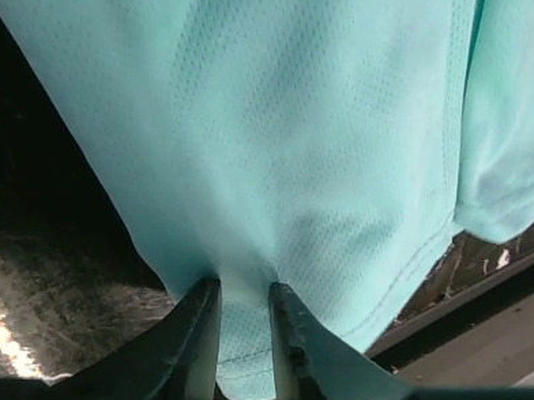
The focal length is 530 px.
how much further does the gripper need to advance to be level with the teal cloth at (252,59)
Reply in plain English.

The axial distance from the jaws to the teal cloth at (252,59) is 1.2 cm.

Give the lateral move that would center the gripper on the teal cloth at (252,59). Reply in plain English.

Taken left-right from the claw, the teal cloth at (252,59) is located 0.3 cm to the right.

